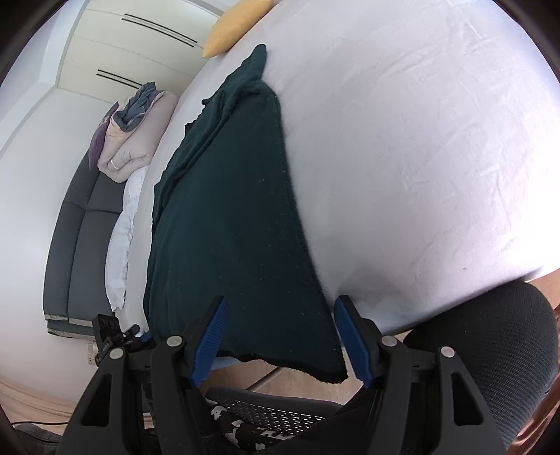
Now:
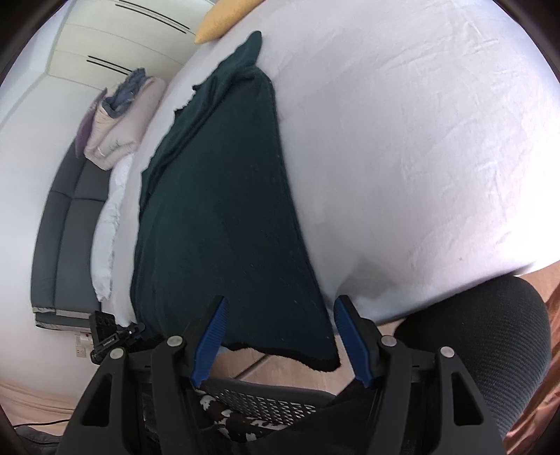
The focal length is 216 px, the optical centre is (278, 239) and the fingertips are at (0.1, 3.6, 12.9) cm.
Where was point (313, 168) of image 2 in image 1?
[317, 181]
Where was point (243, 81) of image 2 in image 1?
[249, 96]
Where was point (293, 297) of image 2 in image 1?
[299, 309]
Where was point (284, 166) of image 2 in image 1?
[290, 181]
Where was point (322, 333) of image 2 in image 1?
[329, 345]
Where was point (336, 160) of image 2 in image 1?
[340, 172]
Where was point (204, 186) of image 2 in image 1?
[215, 201]
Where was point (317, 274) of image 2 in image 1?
[323, 286]
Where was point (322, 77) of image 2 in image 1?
[325, 90]
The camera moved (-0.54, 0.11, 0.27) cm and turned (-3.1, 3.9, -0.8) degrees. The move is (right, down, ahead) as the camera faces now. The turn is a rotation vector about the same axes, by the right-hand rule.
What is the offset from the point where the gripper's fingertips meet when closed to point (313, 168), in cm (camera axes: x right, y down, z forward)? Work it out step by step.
Match in image 1: (317, 181)
Lens distortion: small
Corrected for the turn = (317, 181) rotated by (3.1, -3.9, 0.8) degrees = (303, 169)
Disparity in x = 303 - 313 = -10 px
Pixels from centre = 303 - 278 = 25 px
Depth = (focal length × move right - pixels from centre × move ahead) / disparity = (216 × (-0.54) - 25 × 0.27) / (-10) = (-116.64 - 6.75) / (-10) = -123.39 / (-10) = 12.3 cm
Right of the camera ≈ 2.1 cm
Down from the camera ≈ -4.3 cm
Offset = (right, down, depth) - fingertips = (2.1, -4.3, 12.3) - (0.1, 3.6, 12.9) = (2.0, -7.9, -0.6) cm
Would the fingertips close on that exact spot? no
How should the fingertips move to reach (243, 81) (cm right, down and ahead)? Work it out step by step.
Match in image 1: (249, 96)
Lens distortion: too large to triangulate
Estimated depth ≈ 21.6 cm
Right of the camera ≈ -4.5 cm
Down from the camera ≈ -20.0 cm
Offset = (right, down, depth) - fingertips = (-4.5, -20.0, 21.6) - (0.1, 3.6, 12.9) = (-4.6, -23.6, 8.7) cm
Would the fingertips close on that exact spot? no
